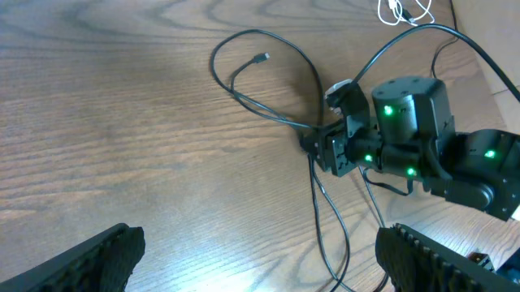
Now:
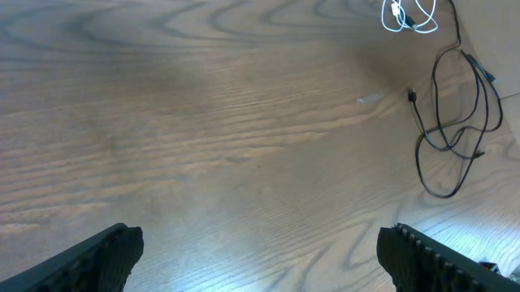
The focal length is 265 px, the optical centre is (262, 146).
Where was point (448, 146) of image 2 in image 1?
hidden
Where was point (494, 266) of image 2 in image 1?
[486, 257]
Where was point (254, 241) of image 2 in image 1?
[249, 229]
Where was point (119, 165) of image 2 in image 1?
[115, 154]
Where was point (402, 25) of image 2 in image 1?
[399, 19]
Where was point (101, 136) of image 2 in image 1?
[97, 125]
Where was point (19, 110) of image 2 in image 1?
[14, 98]
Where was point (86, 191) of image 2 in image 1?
[82, 179]
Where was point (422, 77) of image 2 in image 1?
[417, 70]
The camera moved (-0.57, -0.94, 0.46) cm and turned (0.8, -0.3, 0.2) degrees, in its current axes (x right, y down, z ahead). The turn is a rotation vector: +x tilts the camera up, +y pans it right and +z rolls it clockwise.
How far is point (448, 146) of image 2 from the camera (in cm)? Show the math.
Match in image 1: hidden, so can't triangulate
Depth by eye ≈ 63.4 cm
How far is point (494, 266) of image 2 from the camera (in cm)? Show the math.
Match in image 1: (486, 257)
Lens distortion: small
Without the rotation = (486, 257) rotated by (-0.8, 0.3, -0.2) degrees = (490, 261)
Shift in y = 261 - 266 = -5 px, too small to triangulate
Depth by eye ≈ 58.5 cm
